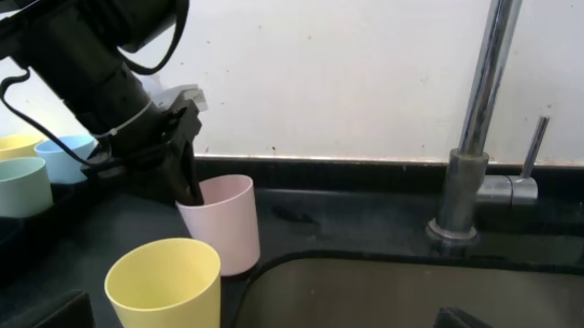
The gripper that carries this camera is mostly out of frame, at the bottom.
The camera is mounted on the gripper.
**Question:** Ignoring left-right and up-down, how far ahead of the fingers along the gripper's pointing direction is the yellow cup at pixel 164,277?
A) 76mm
B) 141mm
**Answer:** B

**Question:** How much farther forward along the gripper's axis is the pink cup at pixel 222,223 than the fingertips?
A) 195mm
B) 92mm
**Answer:** A

**Question:** Right or left: which way to slide the gripper toward the pink cup at pixel 222,223?
A) left
B) right
**Answer:** A

**Question:** For alignment with the yellow cup at pixel 164,277, is a left correction of the hand required?
A) No
B) Yes
**Answer:** B

